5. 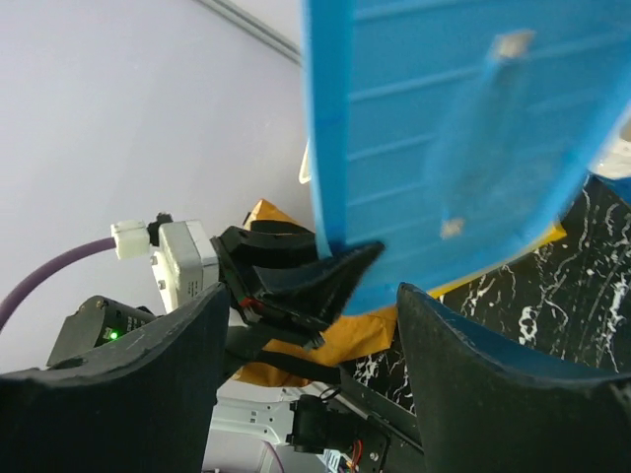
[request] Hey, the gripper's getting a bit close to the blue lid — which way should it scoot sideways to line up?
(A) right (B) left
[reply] A
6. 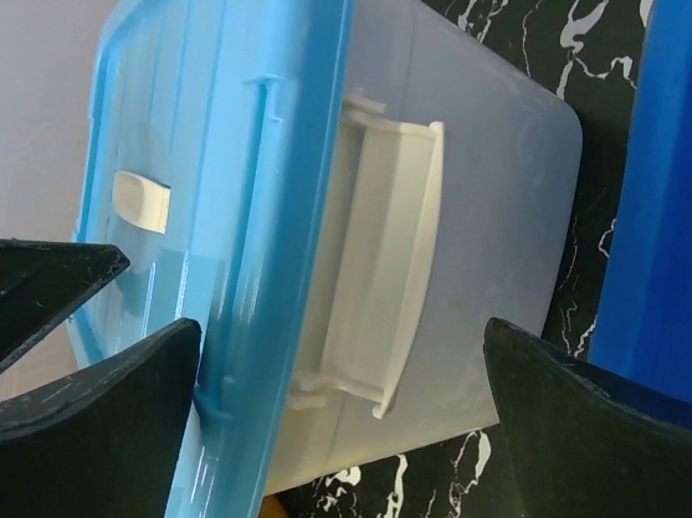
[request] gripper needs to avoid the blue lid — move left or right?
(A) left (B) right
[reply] B
